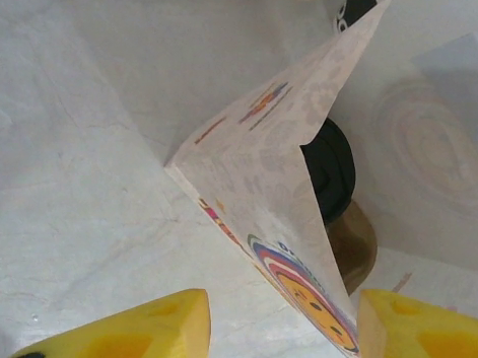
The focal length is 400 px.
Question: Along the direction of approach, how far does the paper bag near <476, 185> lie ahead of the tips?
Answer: Along the tool axis, the paper bag near <476, 185> sits beyond the tool tip by 14.4 centimetres.

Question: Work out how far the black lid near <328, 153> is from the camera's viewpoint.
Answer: Measured from the camera, the black lid near <328, 153> is 27.6 centimetres away.

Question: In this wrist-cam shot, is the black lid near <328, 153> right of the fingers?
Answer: yes

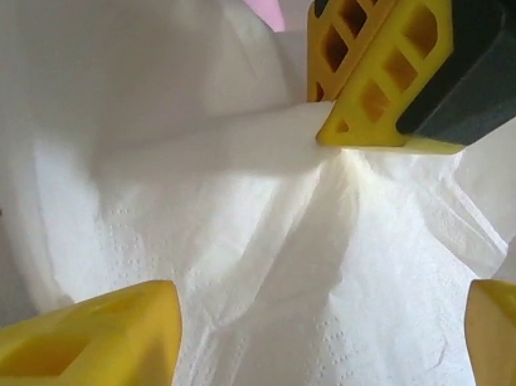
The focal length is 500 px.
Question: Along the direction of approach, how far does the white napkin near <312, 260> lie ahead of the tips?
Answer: Along the tool axis, the white napkin near <312, 260> sits beyond the tool tip by 4.4 centimetres.

